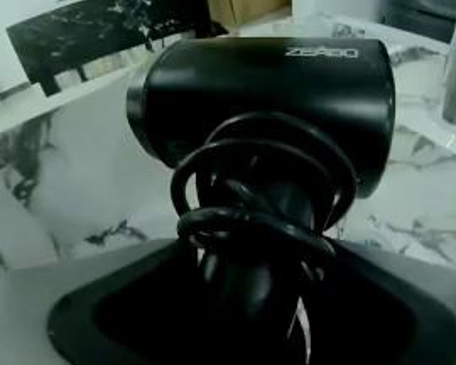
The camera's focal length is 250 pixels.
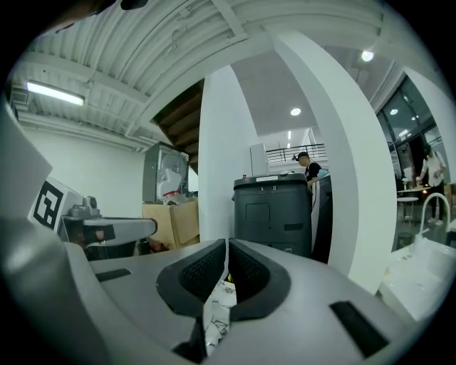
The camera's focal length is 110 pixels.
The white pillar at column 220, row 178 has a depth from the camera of 94.6 centimeters.
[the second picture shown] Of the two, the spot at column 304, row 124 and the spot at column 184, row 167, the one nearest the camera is the spot at column 184, row 167.
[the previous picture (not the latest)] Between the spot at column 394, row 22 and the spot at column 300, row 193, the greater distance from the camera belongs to the spot at column 394, row 22.
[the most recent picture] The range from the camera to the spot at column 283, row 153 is 523.1 centimeters.
